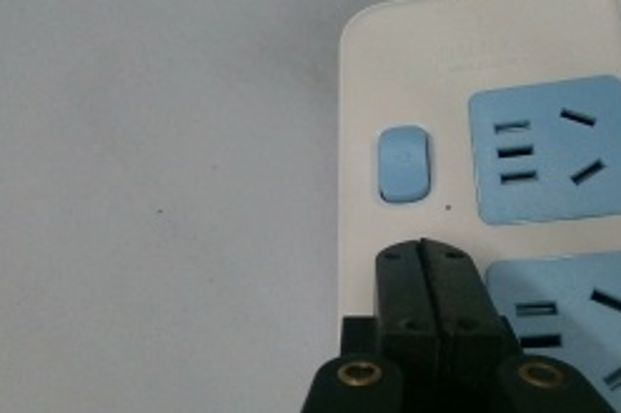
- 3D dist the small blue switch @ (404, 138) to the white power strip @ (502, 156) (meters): 0.022
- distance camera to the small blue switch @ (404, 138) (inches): 4.9
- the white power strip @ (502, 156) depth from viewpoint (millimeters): 120
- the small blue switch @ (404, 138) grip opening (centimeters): 1.1
